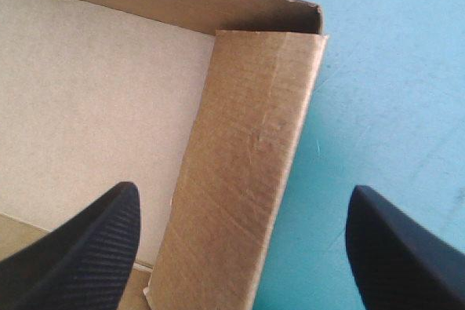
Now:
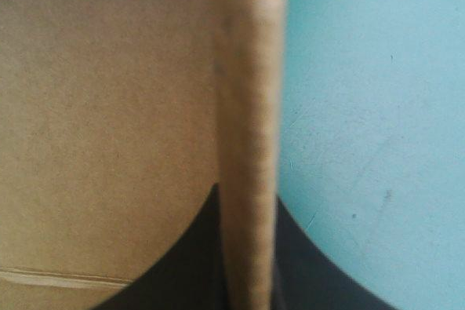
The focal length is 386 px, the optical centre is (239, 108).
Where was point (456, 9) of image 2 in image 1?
out of view
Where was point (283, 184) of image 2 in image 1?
[307, 174]
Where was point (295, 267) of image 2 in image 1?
on the gripper
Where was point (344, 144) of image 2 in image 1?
[401, 118]
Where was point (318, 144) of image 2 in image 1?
[361, 116]
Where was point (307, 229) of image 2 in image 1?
[340, 238]
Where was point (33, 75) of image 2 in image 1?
out of view
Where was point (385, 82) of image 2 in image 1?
out of view
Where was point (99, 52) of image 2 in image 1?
out of view
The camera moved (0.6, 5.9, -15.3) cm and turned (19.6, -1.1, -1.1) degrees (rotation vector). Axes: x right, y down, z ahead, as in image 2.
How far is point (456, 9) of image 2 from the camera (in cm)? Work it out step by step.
In image 1: out of view, so can't triangulate
Estimated depth: about 42.3 cm
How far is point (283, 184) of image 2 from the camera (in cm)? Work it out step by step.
In image 1: (307, 174)
Lens distortion: small
Without the rotation = (307, 174) rotated by (-19.6, 1.1, 1.1) degrees = (321, 327)
Disparity in y = 327 - 184 = 143 px
Pixels from centre = 327 - 108 = 219 px
Depth = (focal length * move down - pixels from centre * move ahead) / disparity = (386 * 5.9 - 219 * (-15.3)) / 143 = (2277.4 - (-3350.7)) / 143 = 5628.1 / 143 = 39.4 cm
